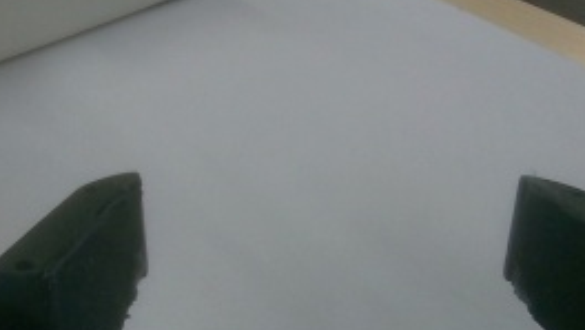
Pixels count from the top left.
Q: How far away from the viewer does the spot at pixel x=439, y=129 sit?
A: Approximately 28.5 cm
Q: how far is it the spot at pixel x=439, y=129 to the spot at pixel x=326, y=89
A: Approximately 7.4 cm
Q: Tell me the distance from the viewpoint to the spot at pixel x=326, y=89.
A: Approximately 30.7 cm
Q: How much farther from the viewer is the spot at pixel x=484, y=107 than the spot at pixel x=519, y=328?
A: Approximately 9.8 cm
